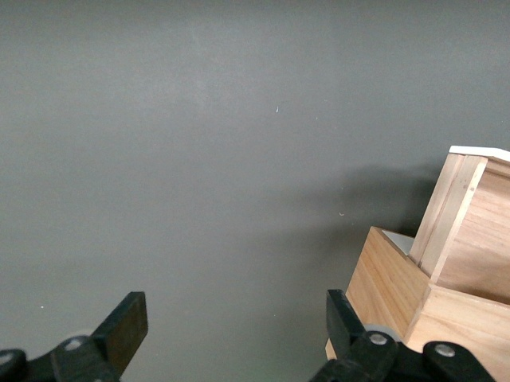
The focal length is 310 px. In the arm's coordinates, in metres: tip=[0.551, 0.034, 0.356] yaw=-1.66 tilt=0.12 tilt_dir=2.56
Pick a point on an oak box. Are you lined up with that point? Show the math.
Oak box: pixel (386, 287)
Where the gripper would land: (264, 188)
Gap right in the picture ≈ 0.170 m
Gap up in the picture ≈ -0.115 m
Picture right, in the arm's axes = (cos(yaw), sin(yaw)) = (cos(-1.66), sin(-1.66)) = (-0.089, -0.996)
Picture up, in the arm's axes = (-sin(yaw), cos(yaw)) = (0.996, -0.089)
Move = gap right × picture right + gap up × picture up = 0.170 × (-0.089, -0.996) + (-0.115) × (0.996, -0.089) = (-0.130, -0.159) m
Target = tip + move = (0.551, 0.034) + (-0.130, -0.159) = (0.421, -0.125) m
Length of the move = √((-0.130)² + (-0.159)²) = 0.205 m
Lined up (within 0.02 m)? 0.205 ≥ 0.02, so no
